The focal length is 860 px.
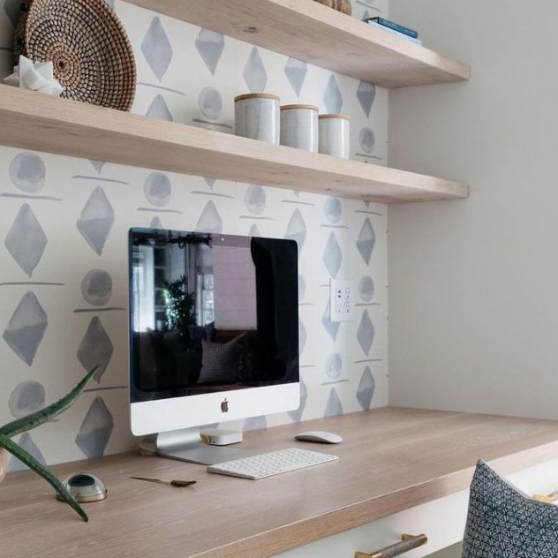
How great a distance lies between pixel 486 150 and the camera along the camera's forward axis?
8.52ft

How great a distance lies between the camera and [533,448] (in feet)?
6.48

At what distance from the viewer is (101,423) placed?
1809 mm

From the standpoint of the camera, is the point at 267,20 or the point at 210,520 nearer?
the point at 210,520

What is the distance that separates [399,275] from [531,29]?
81 cm

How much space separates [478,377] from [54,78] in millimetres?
1588

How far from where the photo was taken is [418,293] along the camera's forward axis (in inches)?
107

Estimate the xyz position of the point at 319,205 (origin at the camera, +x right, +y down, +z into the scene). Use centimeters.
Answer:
(11, -21, 248)

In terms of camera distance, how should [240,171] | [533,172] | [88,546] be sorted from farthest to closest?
[533,172], [240,171], [88,546]

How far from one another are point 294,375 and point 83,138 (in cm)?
78

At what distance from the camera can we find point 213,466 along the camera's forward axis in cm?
164

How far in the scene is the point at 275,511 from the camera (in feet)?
4.40

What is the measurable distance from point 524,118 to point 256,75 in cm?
80

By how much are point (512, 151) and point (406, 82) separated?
0.39 meters

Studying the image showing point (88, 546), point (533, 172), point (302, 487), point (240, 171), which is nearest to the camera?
point (88, 546)

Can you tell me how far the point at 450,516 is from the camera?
1690 mm

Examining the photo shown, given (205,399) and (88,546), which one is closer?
(88,546)

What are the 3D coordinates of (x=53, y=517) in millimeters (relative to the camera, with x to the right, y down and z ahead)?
(-341, 362, 1281)

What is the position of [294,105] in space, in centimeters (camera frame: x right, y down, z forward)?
(4, -41, 209)

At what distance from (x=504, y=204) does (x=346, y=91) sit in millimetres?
569

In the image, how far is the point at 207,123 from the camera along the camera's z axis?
2.10 metres

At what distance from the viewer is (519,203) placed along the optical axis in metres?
2.53

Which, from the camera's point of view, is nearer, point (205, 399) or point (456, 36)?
point (205, 399)
